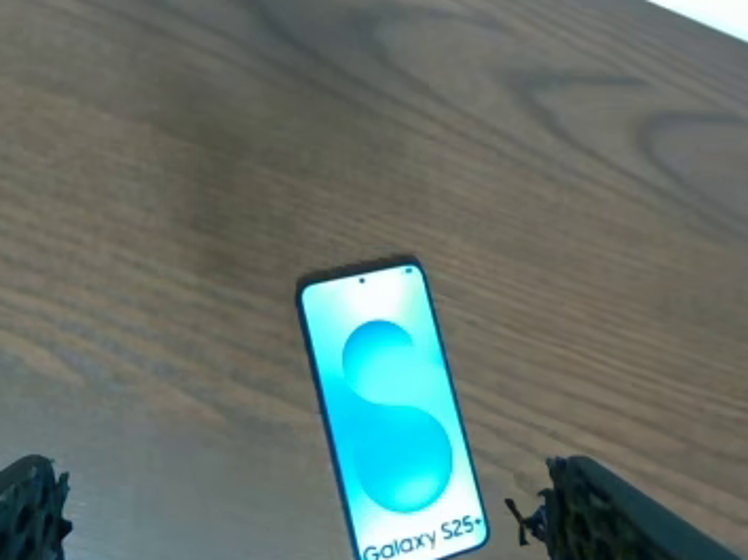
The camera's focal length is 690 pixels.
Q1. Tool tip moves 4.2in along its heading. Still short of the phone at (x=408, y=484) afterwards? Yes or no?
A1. yes

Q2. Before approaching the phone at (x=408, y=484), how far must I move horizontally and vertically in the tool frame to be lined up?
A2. 5.8cm to the right / 19.5cm down

